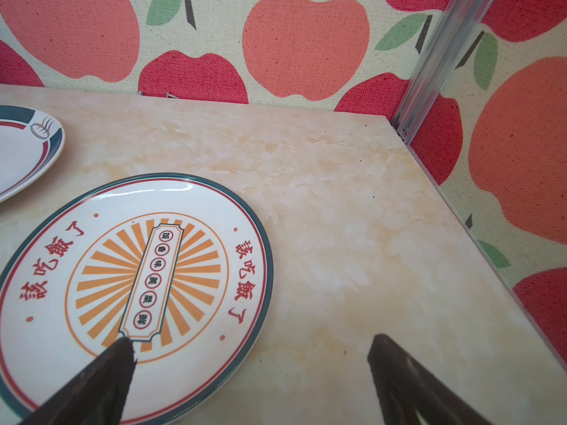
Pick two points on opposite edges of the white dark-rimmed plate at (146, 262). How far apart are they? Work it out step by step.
Actual size ≈ 17.2 cm
Edge pixels: (0, 276), (262, 324)
Size in pixels = sqrt((262 - 0)^2 + (324 - 276)^2) = 266 px
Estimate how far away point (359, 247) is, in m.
0.221
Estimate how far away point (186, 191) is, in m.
0.230
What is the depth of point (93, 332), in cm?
15.5
